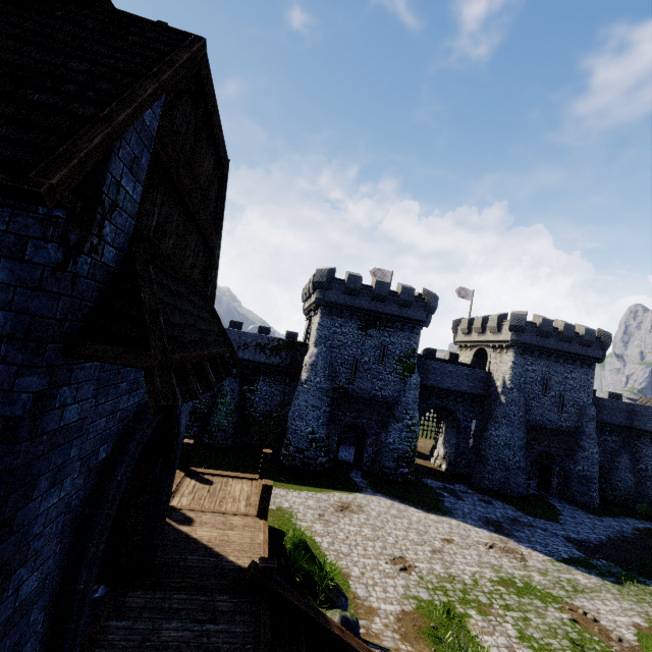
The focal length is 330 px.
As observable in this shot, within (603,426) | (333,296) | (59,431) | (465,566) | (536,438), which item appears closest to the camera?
(59,431)

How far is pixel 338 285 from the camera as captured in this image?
29.0 meters

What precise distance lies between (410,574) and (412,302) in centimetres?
2037

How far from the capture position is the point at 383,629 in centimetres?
1148

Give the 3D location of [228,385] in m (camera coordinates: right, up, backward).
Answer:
(-8.80, -5.39, -29.50)

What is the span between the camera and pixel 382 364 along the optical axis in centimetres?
2980

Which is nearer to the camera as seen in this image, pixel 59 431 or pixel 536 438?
pixel 59 431

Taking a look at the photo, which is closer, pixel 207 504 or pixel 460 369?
pixel 207 504

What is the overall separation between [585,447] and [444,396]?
1423 centimetres

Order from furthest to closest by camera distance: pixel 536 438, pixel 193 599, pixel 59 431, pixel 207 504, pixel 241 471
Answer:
pixel 536 438, pixel 241 471, pixel 207 504, pixel 193 599, pixel 59 431

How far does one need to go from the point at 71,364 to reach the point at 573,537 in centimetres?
3195

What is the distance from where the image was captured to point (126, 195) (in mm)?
3174

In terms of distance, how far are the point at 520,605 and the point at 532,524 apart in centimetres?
1241

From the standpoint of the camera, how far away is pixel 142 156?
3326 mm

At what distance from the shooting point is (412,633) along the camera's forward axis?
455 inches

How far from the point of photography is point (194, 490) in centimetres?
1098

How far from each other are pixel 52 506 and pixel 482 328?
3925 cm

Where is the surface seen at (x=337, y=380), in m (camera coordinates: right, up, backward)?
(1.04, -4.85, -28.98)

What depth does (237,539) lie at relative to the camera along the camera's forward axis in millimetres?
8523

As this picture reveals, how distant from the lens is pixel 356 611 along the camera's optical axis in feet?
39.8

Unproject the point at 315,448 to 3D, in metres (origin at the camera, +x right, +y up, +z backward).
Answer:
(-0.90, -10.27, -27.28)

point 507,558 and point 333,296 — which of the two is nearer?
point 507,558

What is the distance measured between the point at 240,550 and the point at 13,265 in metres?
8.30
